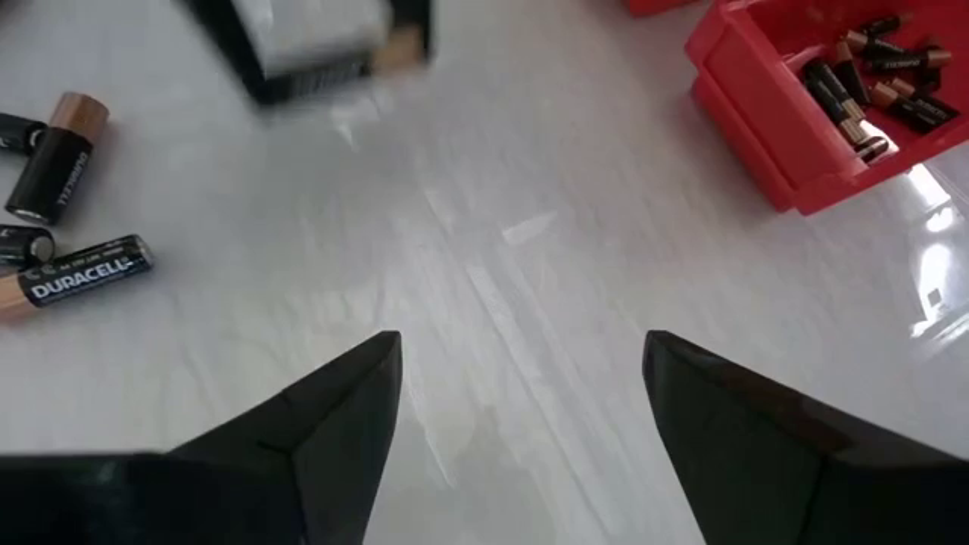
[request] Looking at the frame, which way is the small battery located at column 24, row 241 from the red tray located at column 754, row 40, up or down?
[reply] Down.
[request] Which direction, right or left, would a robot push the small battery to get it to the red tray located at column 754, row 40?
[reply] Right.
